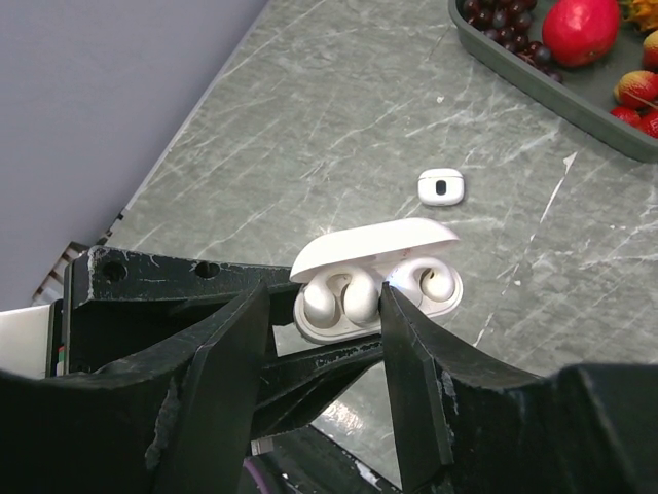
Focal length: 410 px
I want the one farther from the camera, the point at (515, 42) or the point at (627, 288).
Of the point at (515, 42) and the point at (627, 288), the one with the larger depth is the point at (515, 42).

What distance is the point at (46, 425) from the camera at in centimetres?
The distance between the lens and the point at (46, 425) is 4.2cm.

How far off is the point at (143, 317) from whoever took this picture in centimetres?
The point at (143, 317) is at a depth of 15.5cm.

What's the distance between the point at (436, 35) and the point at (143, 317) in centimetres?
The distance from the point at (436, 35) to the point at (143, 317) is 56.2cm.

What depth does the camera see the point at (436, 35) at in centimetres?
Seen from the camera, the point at (436, 35) lies at a depth of 56.4cm.

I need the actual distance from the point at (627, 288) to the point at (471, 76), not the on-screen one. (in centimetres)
Going straight from the point at (627, 288) to the point at (471, 76) covers 31.9cm.

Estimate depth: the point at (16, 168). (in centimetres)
In this image, the depth of the point at (16, 168) is roughly 48.0cm.

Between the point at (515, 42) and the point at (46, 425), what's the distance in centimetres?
The point at (515, 42) and the point at (46, 425) are 57.8cm apart.

